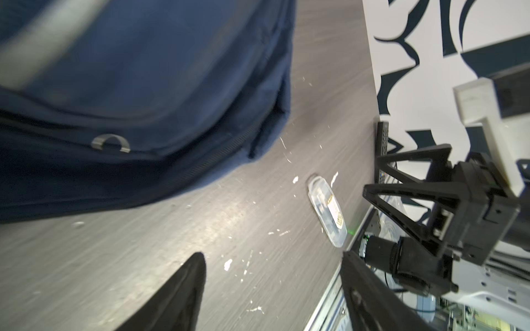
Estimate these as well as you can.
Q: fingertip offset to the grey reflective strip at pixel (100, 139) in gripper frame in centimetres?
left 10.7, up 4.6, forward 4.8
